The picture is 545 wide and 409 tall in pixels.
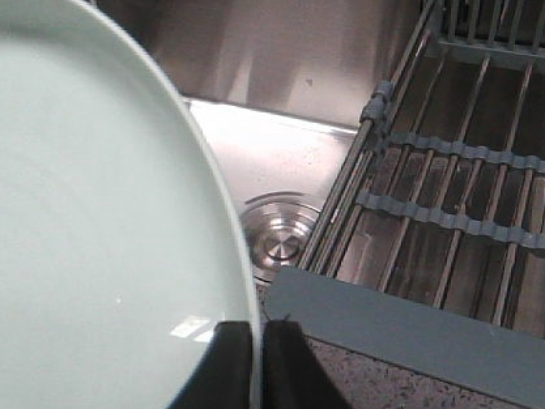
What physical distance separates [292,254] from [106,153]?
1.445 ft

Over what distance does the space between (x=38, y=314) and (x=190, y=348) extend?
0.136 ft

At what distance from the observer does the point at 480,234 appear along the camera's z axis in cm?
43.0

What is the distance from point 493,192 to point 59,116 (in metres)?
0.36

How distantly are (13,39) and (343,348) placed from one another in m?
0.20

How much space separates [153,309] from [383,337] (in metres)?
0.18

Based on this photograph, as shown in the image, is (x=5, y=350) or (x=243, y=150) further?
(x=243, y=150)

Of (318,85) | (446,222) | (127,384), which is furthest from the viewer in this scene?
(318,85)

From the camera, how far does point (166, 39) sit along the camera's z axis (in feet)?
2.46

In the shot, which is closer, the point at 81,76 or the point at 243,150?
the point at 81,76

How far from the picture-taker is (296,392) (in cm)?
9.0

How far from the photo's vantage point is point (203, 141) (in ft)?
0.48

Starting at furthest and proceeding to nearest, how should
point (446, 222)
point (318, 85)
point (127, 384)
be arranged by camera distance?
1. point (318, 85)
2. point (446, 222)
3. point (127, 384)

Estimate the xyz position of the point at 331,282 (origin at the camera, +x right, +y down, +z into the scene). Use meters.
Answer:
(0.030, 0.040, 0.324)

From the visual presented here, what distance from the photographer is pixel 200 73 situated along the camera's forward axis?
2.463ft

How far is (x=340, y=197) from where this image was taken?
38.4cm

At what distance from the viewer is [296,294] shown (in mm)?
321

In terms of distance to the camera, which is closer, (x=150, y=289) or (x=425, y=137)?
(x=150, y=289)

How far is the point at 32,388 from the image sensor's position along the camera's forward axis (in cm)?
15.1

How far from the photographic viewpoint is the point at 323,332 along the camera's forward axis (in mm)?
306

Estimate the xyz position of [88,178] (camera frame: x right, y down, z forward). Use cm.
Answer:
(-4.3, -0.6, 15.1)

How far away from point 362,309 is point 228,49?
40.8 centimetres

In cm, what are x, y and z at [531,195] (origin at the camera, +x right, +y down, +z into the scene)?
(18.3, -0.6, 46.2)
